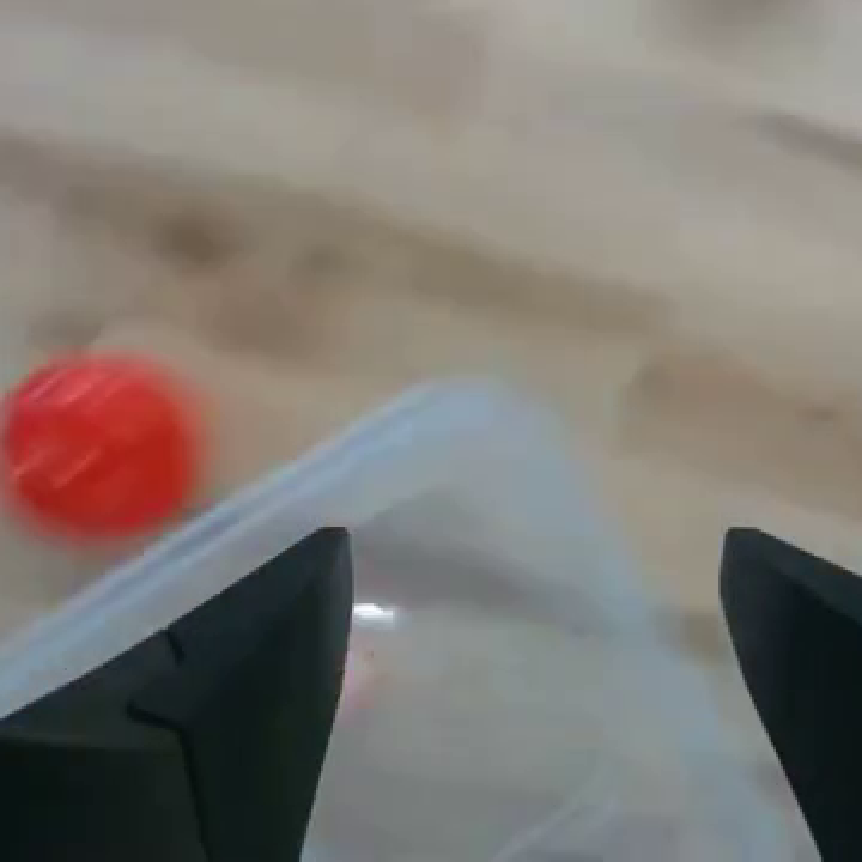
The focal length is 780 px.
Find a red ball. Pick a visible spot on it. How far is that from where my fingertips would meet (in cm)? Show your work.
Where the fingertips would meet: pixel (563, 565), depth ≈ 10.9 cm
Red ball: pixel (96, 451), depth ≈ 24.7 cm
Ahead = object depth − fingertip depth = 24.7 − 10.9 = 13.8 cm
Right of the fingertips ≈ -13.5 cm
Down from the fingertips ≈ -1.3 cm
Total distance = √(ahead² + right² + down²) = √(13.8² + (-13.5)² + (-1.3)²) = 19.3 cm
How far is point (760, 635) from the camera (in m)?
0.10
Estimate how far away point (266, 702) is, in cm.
7.1
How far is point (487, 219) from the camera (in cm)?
26.0
